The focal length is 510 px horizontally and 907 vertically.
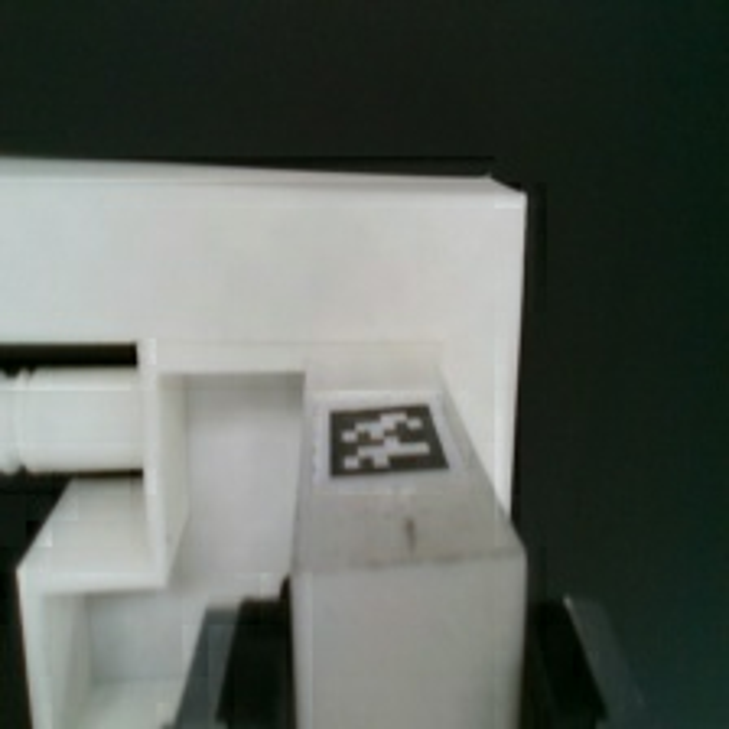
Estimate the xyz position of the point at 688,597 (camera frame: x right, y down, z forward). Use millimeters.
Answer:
(111, 47, 180)

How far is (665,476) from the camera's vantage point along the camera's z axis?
0.172 metres

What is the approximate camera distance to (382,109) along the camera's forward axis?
0.472ft

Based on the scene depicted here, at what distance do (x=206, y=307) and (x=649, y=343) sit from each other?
0.440ft

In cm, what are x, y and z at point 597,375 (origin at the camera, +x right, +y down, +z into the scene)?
(7.2, 0.3, 16.4)

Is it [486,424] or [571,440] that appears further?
[571,440]

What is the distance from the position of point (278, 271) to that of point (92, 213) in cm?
4.1

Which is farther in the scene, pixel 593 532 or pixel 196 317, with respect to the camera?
pixel 593 532

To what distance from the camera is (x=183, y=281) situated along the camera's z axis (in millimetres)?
118

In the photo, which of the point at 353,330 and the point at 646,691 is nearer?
the point at 353,330

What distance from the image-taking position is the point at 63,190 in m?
0.113

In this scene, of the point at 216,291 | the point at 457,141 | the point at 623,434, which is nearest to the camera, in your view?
the point at 216,291

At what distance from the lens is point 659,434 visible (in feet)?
0.555

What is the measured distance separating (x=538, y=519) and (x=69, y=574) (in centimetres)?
13.6

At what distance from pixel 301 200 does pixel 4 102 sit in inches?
3.22

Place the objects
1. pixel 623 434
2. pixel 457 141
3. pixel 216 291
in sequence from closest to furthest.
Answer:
pixel 216 291, pixel 457 141, pixel 623 434

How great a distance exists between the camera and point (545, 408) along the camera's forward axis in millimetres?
163

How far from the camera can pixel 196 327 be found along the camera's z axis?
120 mm

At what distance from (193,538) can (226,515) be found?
0.010 meters

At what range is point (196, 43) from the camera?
136mm

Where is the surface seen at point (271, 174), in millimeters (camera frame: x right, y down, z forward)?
(-25, -27, 134)

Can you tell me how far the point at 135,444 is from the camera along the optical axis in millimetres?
133

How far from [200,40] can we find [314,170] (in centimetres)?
3.5
